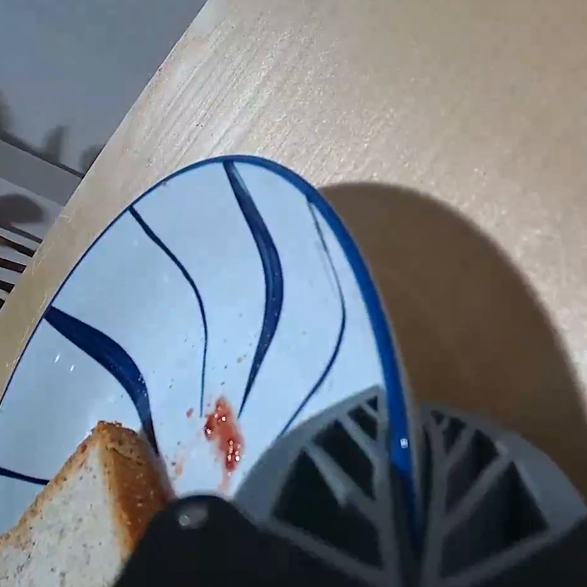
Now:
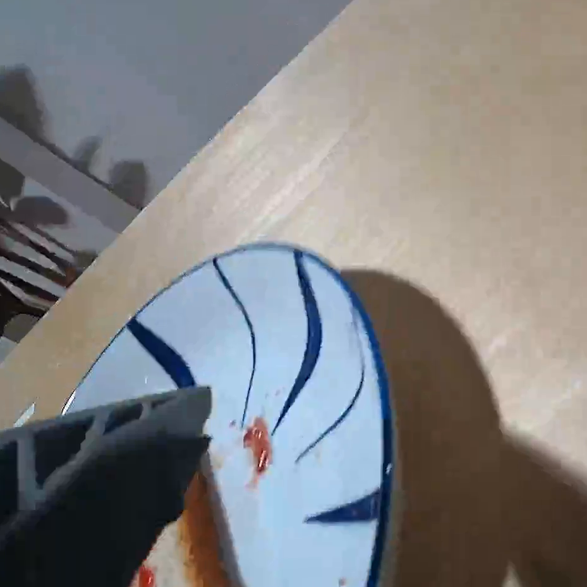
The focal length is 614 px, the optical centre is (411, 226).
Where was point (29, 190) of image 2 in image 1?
[0, 189]
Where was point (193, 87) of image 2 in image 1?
[152, 58]
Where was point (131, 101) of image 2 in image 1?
[89, 82]
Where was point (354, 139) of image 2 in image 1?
[308, 33]
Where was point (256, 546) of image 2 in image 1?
hidden
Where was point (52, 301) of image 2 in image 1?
hidden
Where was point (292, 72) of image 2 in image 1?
out of view
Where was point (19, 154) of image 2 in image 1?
out of view
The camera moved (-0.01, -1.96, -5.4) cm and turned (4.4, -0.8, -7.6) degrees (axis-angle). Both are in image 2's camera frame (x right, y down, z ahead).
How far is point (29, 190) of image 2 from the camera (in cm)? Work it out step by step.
Match in image 1: (0, 189)
Lens distortion: too large to triangulate
Estimated depth ≈ 149.3 cm
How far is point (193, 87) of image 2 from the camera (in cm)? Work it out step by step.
Match in image 1: (152, 58)
Lens distortion: too large to triangulate
Estimated depth ≈ 167.6 cm
